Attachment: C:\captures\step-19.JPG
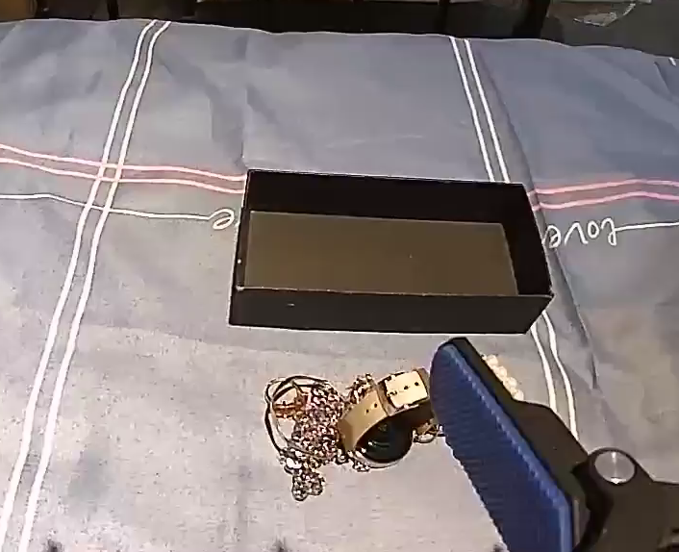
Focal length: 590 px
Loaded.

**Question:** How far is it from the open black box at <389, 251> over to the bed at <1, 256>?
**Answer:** about 26.6 cm

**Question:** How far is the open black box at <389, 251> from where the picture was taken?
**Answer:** about 41.1 cm

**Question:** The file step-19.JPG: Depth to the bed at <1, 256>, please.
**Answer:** about 34.8 cm

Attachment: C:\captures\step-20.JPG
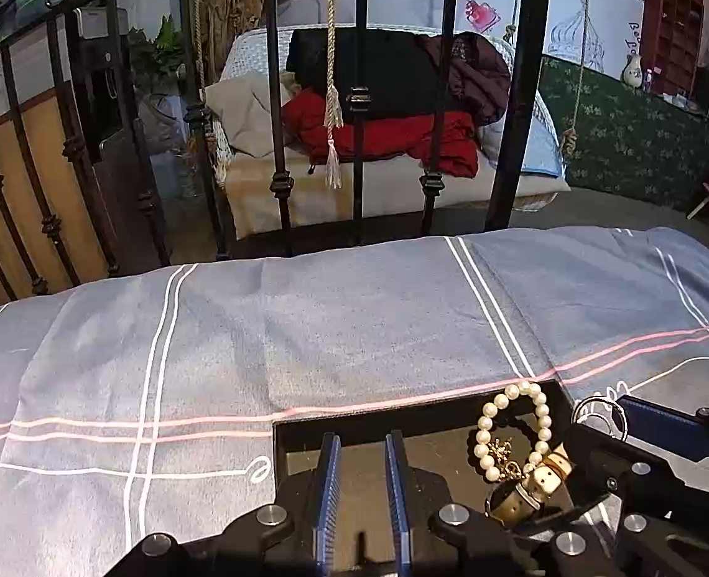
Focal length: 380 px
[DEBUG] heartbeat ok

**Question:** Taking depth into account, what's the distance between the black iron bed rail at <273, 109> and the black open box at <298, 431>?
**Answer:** about 42.6 cm

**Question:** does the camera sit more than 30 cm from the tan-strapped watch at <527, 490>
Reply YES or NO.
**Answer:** NO

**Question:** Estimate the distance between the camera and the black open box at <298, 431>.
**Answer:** about 22.4 cm

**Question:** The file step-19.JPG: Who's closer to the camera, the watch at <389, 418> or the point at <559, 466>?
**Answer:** the point at <559, 466>

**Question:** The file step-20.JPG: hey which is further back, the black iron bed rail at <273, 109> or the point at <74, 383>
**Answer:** the black iron bed rail at <273, 109>

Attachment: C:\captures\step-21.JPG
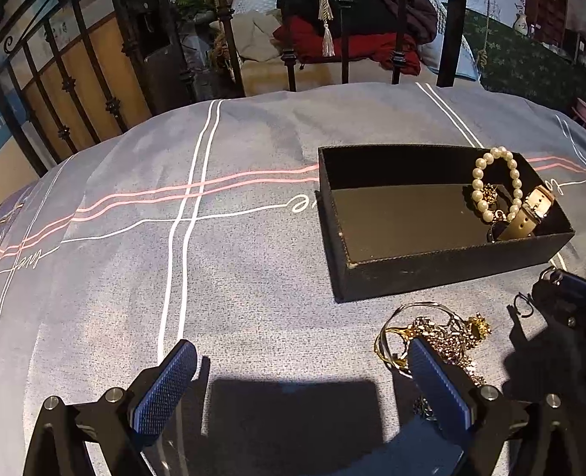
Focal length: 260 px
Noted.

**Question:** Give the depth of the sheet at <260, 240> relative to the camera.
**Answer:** about 18.1 cm

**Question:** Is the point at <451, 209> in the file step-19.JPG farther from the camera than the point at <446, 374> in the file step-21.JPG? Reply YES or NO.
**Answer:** YES

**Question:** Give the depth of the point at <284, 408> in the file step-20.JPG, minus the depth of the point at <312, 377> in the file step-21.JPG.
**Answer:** 14.4 cm

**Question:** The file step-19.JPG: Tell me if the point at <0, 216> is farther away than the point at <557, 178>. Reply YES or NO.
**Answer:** NO

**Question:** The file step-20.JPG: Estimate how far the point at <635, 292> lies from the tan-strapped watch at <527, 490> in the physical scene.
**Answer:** about 32.8 cm

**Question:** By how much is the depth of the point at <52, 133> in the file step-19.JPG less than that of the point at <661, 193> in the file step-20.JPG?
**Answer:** 143.4 cm

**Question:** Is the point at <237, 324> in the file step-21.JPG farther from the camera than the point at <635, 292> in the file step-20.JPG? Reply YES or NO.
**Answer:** NO

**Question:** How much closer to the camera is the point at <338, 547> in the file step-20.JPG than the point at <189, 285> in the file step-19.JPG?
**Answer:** 18.2 cm

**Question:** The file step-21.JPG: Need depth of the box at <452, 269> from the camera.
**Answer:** about 13.3 cm

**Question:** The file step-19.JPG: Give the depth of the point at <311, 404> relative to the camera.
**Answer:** about 33.8 cm

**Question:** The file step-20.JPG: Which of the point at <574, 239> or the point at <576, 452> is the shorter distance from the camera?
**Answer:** the point at <576, 452>

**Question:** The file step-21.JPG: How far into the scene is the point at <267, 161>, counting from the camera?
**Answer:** about 23.1 cm

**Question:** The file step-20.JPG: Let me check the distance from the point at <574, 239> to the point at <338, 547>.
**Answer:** about 44.2 cm

